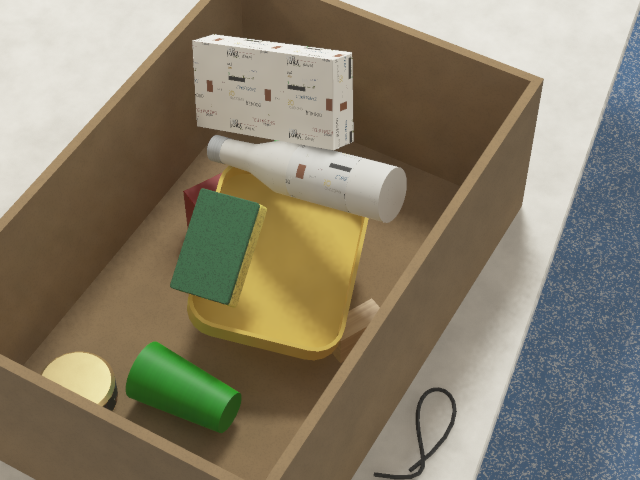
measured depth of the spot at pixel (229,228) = 1.50 m
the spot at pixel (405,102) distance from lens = 1.70 m
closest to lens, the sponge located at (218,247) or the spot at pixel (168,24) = the sponge located at (218,247)
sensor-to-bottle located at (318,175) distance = 1.50 m
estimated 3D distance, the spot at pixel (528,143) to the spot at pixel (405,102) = 0.16 m
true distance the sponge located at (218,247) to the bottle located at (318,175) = 0.13 m
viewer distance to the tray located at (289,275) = 1.58 m
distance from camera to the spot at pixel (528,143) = 1.63 m
